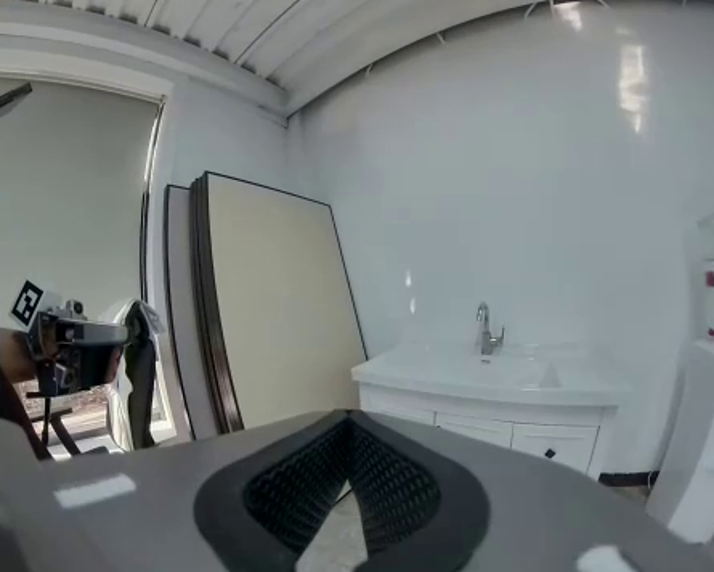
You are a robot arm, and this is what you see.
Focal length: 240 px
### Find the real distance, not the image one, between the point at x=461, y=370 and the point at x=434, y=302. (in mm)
467 millimeters.

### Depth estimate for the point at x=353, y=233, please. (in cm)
166.1 centimeters.

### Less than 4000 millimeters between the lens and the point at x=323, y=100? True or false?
True.

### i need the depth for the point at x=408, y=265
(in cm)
143.8 centimeters.

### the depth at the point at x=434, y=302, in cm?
135.2 centimeters.

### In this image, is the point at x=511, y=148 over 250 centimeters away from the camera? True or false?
False.

